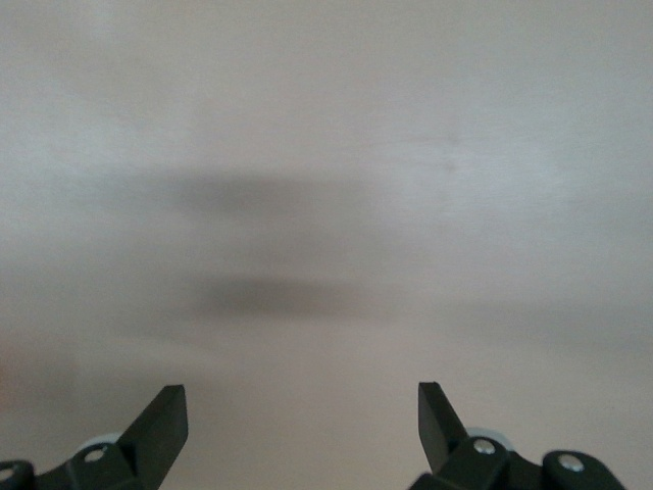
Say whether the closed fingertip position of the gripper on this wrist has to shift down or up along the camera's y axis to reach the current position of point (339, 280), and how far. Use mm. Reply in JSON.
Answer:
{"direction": "up", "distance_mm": 33}

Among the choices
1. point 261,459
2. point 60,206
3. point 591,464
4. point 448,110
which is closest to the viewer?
point 591,464

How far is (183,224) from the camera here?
0.322 metres

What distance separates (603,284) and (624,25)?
0.611 feet

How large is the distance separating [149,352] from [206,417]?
0.249 feet

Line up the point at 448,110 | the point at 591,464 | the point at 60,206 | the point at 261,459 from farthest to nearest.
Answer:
the point at 261,459, the point at 60,206, the point at 448,110, the point at 591,464

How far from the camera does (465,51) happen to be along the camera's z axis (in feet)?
0.934

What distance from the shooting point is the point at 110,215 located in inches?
12.83

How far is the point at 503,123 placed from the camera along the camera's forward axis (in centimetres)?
29.0

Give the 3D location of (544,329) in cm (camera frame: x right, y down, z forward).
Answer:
(17.1, 6.6, 31.2)

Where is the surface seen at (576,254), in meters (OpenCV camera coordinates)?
(0.190, 0.006, 0.301)

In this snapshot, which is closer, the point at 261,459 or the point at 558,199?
the point at 558,199

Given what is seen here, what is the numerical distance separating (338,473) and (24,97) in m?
0.410

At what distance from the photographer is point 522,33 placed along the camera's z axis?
0.280 m

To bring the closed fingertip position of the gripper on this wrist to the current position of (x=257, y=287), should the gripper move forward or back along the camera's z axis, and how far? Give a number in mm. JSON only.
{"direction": "forward", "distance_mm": 162}

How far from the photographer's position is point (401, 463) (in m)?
0.339

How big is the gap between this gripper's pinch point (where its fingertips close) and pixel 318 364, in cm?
17.3

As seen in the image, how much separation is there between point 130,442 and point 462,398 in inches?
11.00

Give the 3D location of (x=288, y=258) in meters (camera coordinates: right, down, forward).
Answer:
(-0.033, 0.010, 0.320)

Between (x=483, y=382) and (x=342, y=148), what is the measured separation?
221mm

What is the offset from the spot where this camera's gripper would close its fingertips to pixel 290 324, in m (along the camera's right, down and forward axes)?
(-0.021, 0.005, 0.164)

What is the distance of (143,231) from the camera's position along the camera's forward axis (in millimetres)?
326

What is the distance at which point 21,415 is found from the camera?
0.362 meters

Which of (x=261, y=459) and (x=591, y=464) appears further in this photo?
(x=261, y=459)

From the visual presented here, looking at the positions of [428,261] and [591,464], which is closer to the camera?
[591,464]

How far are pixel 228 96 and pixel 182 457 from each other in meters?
0.316

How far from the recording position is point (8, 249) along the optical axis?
13.29 inches
